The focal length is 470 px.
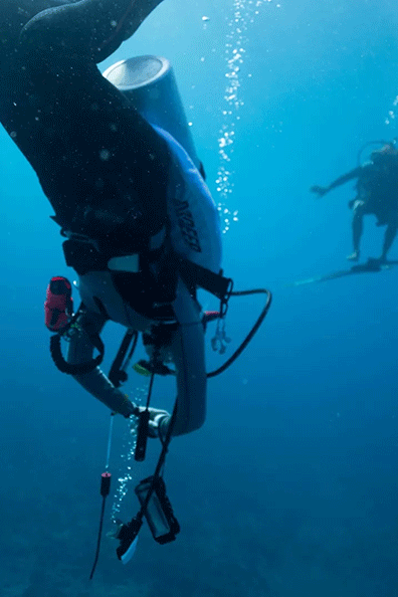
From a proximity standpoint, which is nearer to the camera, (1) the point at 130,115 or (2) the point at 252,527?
(1) the point at 130,115

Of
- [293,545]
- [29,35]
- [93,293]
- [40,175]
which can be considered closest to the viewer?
[29,35]

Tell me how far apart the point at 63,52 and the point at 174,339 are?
137cm

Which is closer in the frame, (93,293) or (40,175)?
(40,175)

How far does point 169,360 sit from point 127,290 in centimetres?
61

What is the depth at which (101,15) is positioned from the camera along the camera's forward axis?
1653 millimetres

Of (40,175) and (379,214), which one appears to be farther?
(379,214)

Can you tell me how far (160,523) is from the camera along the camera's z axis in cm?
243

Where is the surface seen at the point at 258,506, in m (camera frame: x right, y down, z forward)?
(2.08, 6.92, 16.70)

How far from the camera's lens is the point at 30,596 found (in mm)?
11598

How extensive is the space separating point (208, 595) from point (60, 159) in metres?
12.7

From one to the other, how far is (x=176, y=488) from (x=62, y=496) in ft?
11.7

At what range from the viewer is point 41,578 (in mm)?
12119

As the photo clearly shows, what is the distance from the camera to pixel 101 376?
2834 mm

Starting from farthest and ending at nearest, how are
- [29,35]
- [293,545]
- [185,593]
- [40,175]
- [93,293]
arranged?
[293,545] → [185,593] → [93,293] → [40,175] → [29,35]

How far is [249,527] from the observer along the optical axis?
15412 mm

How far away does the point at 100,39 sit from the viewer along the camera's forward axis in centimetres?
165

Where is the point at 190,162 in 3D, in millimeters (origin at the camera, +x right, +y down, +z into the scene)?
(-38, -630, 2110)

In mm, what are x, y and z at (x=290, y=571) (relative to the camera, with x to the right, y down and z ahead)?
(2579, 7410, 13700)

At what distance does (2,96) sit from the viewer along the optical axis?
6.23 feet

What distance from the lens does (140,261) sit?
2063mm

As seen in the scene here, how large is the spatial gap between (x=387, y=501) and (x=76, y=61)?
2110cm

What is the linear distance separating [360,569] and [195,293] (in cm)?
1494
